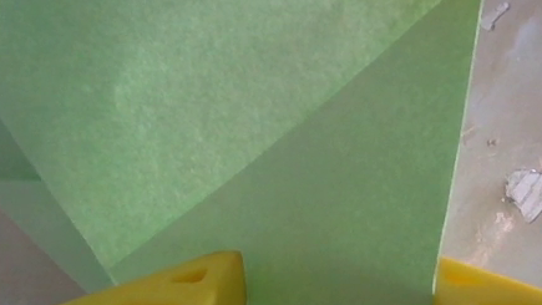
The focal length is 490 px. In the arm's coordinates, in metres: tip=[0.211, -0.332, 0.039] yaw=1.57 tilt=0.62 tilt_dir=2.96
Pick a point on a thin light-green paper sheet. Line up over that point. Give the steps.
Thin light-green paper sheet: at (203, 93)
Going straight down, the gripper lands at: (324, 275)
Gap right in the image ≈ -0.028 m
Gap up in the image ≈ 0.038 m
Image right, in the arm's axes = (cos(yaw), sin(yaw)) = (cos(1.57), sin(1.57)) = (0.001, 1.000)
Image up, in the arm's axes = (-sin(yaw), cos(yaw)) = (-1.000, 0.001)
Move = gap right · image right + gap up · image up = -0.028 · (0.001, 1.000) + 0.038 · (-1.000, 0.001) = (-0.038, -0.028) m
Target = tip + move = (0.211, -0.332) + (-0.038, -0.028) = (0.173, -0.360) m
Length of the move = √((-0.038)² + (-0.028)²) = 0.047 m
Lined up already (within 0.02 m)? 0.047 ≥ 0.02, so no
